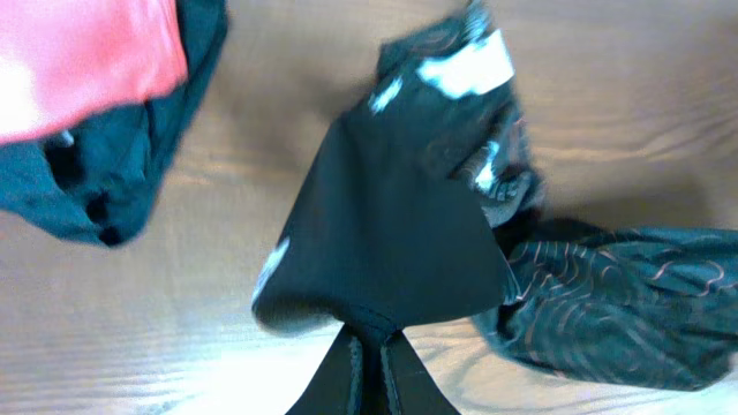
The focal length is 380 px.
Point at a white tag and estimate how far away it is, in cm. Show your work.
Position in the image: (469, 73)
Edges: (459, 52), (476, 93)
Size in the image = sqrt((476 - 459)**2 + (93 - 52)**2) = 44 px
Actual size ~ 5.3 cm
Depth = focal length * actual size / size in the image = 380 * 5.3 / 44 = 45.8 cm
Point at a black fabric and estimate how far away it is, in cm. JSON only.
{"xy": [81, 189], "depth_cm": 26.5}
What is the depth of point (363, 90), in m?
0.403
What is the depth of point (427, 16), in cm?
43.9
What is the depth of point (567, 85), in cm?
46.7
